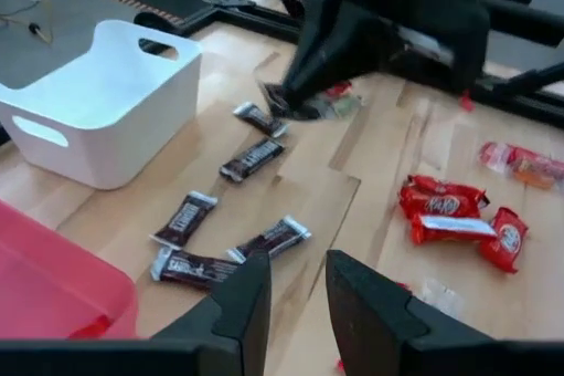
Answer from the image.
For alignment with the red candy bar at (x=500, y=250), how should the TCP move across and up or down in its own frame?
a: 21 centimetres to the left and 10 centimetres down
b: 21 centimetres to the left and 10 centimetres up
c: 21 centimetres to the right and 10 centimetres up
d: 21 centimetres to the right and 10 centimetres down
d: 21 centimetres to the right and 10 centimetres down
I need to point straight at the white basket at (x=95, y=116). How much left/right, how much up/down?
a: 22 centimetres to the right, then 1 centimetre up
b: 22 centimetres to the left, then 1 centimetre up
b: 22 centimetres to the left, then 1 centimetre up
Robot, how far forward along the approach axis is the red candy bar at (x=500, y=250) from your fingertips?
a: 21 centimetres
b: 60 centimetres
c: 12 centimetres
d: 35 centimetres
a: 21 centimetres
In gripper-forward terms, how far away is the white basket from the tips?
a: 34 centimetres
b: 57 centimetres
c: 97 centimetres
a: 34 centimetres
